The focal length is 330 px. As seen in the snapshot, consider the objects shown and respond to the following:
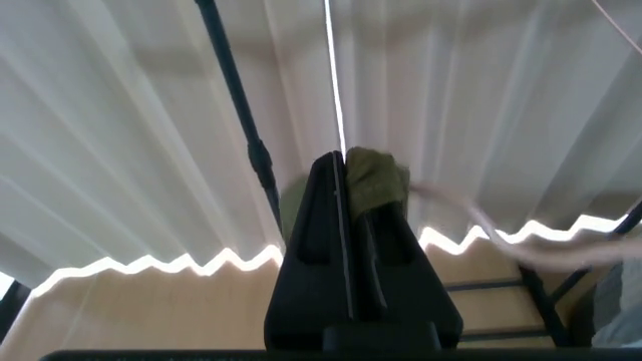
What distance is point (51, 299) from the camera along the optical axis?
1383mm

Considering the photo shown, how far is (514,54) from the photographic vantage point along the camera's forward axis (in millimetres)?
681

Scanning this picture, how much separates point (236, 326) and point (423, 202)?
31.90 inches

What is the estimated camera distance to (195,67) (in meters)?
0.757

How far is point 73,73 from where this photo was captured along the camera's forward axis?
768 millimetres

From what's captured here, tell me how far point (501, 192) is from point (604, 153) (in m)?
0.256

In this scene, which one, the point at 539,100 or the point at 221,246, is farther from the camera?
the point at 221,246

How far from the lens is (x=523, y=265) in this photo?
1168 mm

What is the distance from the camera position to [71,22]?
68.8 centimetres

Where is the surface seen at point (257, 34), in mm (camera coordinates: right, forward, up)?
(-122, 681, 302)

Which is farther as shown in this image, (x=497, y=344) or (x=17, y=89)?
(x=497, y=344)

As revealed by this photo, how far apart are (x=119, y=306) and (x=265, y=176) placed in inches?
46.66

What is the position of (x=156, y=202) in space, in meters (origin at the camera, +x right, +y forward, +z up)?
(-0.536, 1.111, -0.074)

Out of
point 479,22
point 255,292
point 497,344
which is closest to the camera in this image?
point 479,22

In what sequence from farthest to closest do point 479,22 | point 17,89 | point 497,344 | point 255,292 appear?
point 255,292 → point 497,344 → point 17,89 → point 479,22

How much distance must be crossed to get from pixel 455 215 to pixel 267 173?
0.758 metres

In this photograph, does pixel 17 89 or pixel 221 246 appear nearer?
pixel 17 89

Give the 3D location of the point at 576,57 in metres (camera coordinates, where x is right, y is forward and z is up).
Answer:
(0.536, 0.672, 0.252)

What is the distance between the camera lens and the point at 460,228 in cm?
112.3

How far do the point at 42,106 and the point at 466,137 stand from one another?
107.5 cm

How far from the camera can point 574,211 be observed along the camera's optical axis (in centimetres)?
100.1

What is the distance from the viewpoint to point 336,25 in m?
0.668

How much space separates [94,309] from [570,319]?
68.38 inches
